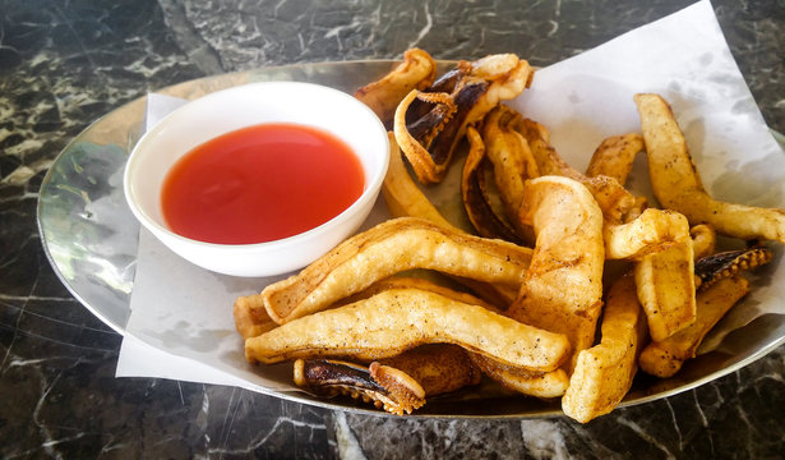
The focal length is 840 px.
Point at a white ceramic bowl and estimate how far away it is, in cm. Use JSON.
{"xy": [245, 115], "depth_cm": 31.9}
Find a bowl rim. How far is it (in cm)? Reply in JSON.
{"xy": [281, 242], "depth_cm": 26.3}
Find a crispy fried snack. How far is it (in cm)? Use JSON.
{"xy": [406, 332], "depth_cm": 24.1}
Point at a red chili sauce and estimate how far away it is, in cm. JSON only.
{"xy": [261, 184], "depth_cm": 29.6}
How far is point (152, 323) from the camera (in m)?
0.27
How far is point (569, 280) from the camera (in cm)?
24.7
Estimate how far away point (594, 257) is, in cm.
24.8
